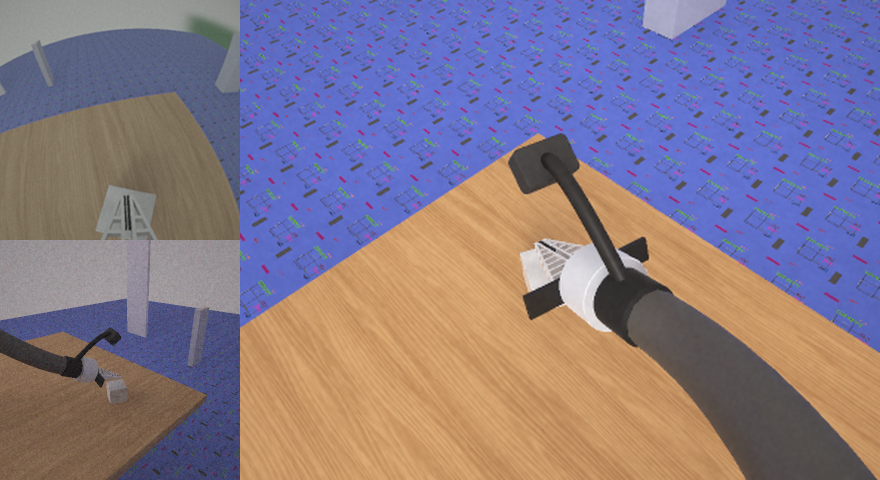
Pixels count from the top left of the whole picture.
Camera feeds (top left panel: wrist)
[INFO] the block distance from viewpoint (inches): 5.2
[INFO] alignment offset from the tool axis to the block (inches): left: 0.6 / down: 0.9
